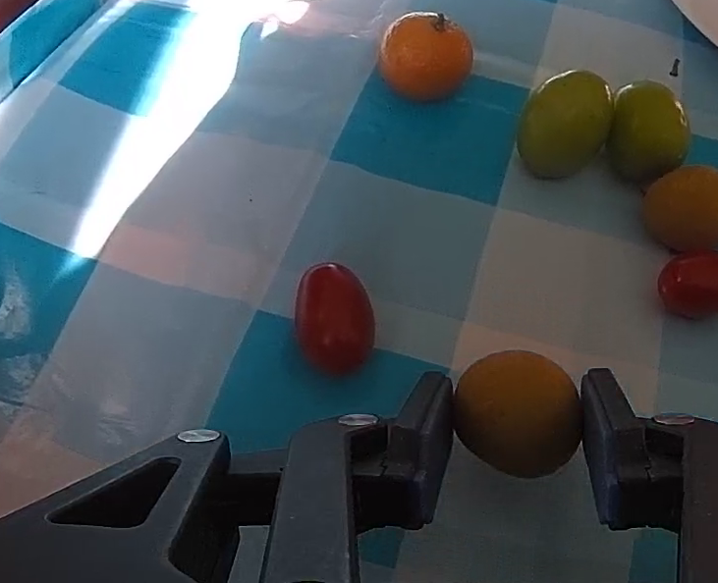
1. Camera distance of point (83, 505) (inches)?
Looks like 3.4 inches.
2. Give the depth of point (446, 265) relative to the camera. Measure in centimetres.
Depth: 21.2 centimetres.
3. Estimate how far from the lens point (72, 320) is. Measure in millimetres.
That's 204 millimetres.
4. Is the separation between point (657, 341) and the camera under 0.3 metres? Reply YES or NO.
YES
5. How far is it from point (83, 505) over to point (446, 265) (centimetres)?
My estimate is 14.4 centimetres.
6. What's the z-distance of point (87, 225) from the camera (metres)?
Looks like 0.221 metres.
